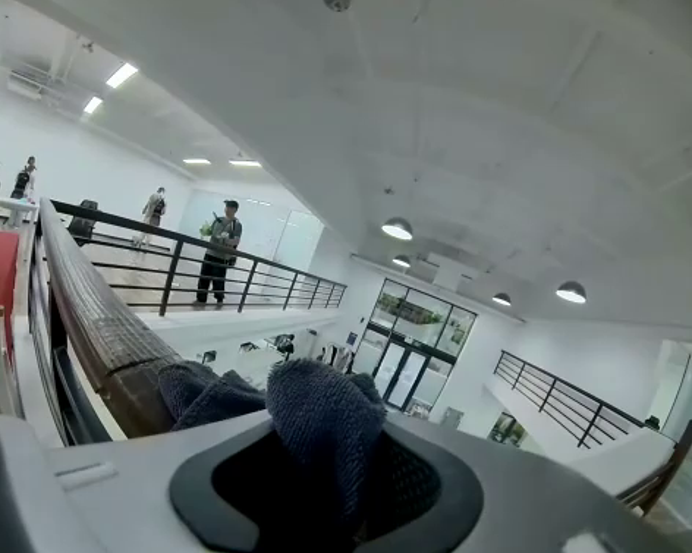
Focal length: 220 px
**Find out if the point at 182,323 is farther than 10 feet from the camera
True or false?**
False.

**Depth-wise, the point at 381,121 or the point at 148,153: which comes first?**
The closer one is the point at 381,121.

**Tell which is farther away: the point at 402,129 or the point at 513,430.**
The point at 513,430, it's more distant.

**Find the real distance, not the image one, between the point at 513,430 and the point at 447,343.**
~14.1 feet

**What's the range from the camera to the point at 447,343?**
Close to 22.4 feet.

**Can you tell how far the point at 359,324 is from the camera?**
23.8 feet, roughly.

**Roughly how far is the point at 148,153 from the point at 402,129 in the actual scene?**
Best guess: 22.6 feet.

